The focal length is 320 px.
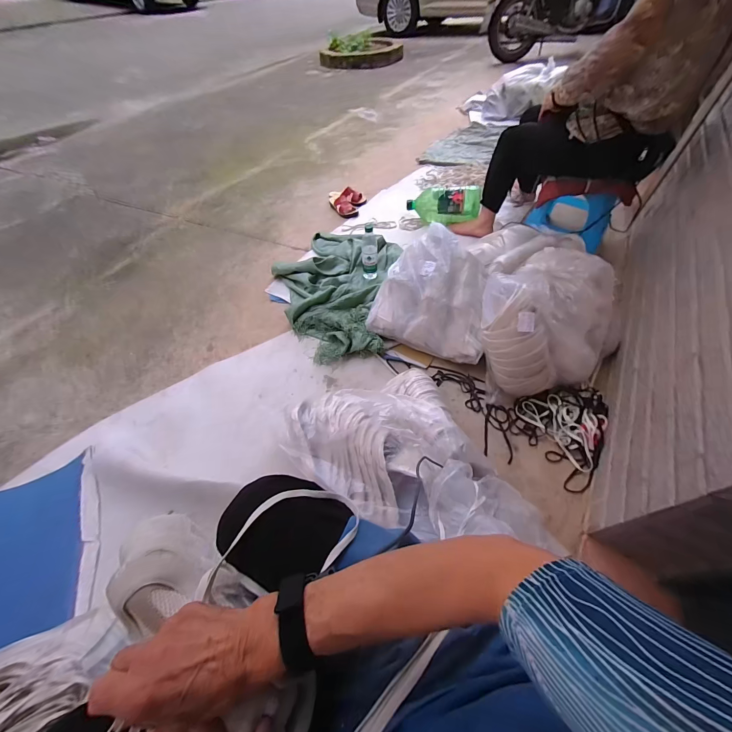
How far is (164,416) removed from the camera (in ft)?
3.316

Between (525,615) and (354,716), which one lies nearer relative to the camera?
(525,615)

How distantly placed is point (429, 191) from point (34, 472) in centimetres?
191.0

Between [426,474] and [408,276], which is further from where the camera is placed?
[408,276]

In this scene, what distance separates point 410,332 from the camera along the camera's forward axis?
1.069 m

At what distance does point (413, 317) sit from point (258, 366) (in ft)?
1.851

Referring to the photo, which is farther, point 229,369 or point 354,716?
point 229,369

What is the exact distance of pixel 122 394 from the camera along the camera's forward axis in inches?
45.24

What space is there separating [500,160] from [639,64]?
0.457 meters

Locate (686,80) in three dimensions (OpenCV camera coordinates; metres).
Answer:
(0.981, -0.873, 0.982)

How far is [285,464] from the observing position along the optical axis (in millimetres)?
798

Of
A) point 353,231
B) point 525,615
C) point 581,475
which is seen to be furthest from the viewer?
point 353,231

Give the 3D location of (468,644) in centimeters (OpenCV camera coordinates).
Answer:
(10.3, 28.1, 32.4)

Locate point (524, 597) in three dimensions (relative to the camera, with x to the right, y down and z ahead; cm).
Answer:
(10.3, 15.0, 20.8)

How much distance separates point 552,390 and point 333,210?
4.745 feet

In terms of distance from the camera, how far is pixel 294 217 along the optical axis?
1.801 metres

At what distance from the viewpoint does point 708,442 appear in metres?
0.522

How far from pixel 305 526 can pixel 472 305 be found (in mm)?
834

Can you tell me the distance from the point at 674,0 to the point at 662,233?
0.624 meters

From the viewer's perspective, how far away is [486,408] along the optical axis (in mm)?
977

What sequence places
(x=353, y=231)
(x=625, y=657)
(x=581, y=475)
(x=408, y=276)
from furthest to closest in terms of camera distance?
(x=353, y=231) > (x=408, y=276) > (x=581, y=475) > (x=625, y=657)

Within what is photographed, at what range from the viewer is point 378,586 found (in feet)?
0.819

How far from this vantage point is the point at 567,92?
1055 mm
